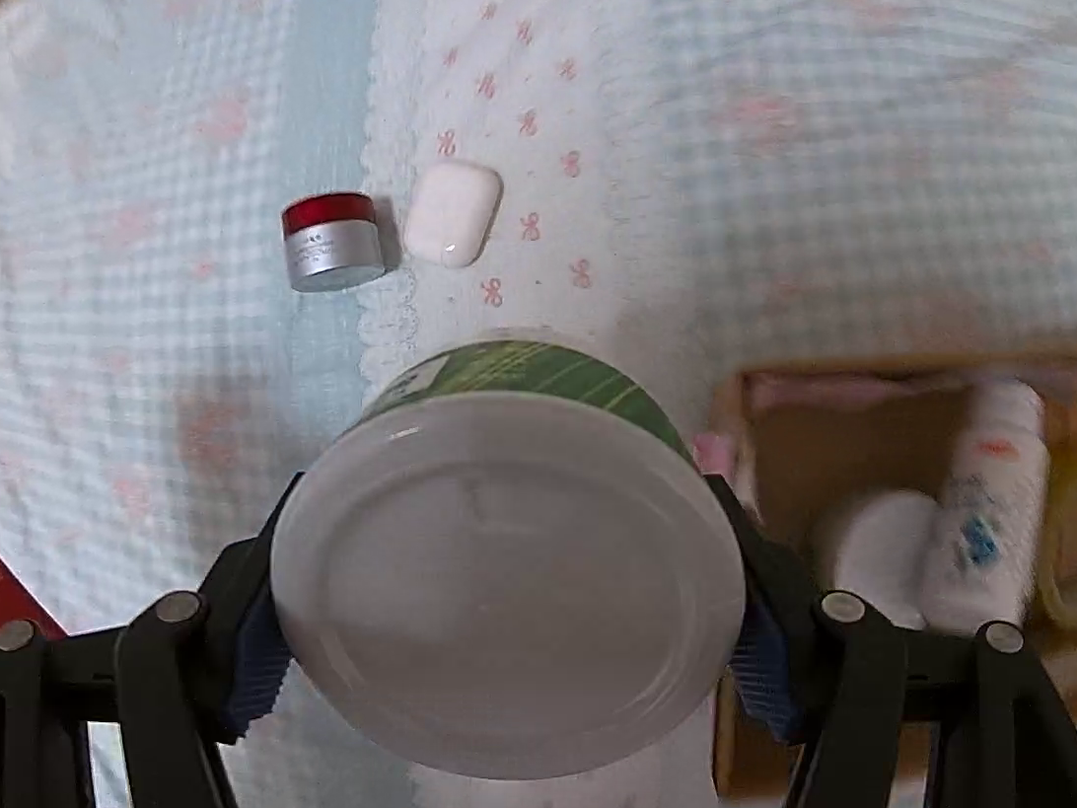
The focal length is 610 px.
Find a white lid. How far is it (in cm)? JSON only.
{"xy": [505, 565], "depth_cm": 7.8}
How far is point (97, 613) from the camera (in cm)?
35.0
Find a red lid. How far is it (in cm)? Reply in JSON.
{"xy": [328, 211], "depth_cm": 30.2}
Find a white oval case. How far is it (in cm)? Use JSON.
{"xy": [453, 212], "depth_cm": 32.1}
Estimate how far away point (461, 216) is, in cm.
32.0
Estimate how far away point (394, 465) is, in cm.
7.7
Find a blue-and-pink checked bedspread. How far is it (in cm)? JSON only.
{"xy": [801, 33], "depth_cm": 29.3}
